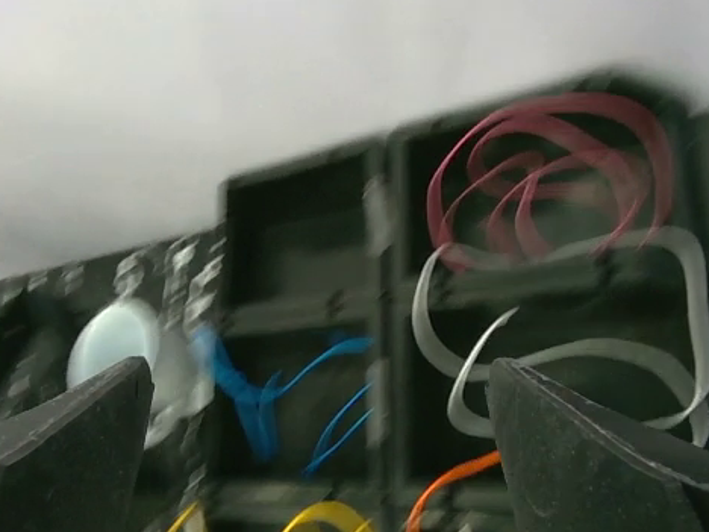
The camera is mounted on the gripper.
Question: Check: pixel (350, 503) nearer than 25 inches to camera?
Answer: Yes

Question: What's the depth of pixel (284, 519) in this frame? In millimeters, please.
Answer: 351 millimeters or so.

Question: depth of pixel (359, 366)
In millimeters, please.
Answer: Looks like 449 millimeters.

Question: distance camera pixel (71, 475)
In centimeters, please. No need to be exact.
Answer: That's 10 centimeters.

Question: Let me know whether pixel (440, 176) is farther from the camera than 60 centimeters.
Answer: No

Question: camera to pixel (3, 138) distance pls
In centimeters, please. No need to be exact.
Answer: 43 centimeters, roughly.

